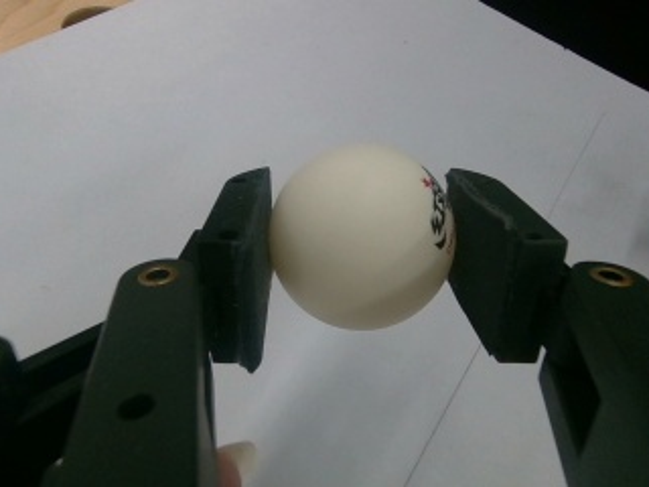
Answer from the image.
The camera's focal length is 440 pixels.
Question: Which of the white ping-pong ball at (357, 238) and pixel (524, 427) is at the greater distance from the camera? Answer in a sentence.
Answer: Pixel (524, 427), it's more distant.

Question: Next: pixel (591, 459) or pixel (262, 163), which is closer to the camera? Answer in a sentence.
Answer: Pixel (591, 459) is in front.

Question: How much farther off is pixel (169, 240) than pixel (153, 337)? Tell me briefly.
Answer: 14.0 centimetres, approximately.

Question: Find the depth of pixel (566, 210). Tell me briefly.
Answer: Approximately 26.4 centimetres.

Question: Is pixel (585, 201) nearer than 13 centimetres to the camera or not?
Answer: No.

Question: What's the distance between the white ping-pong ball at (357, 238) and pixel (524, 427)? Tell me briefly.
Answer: Just about 14.9 centimetres.

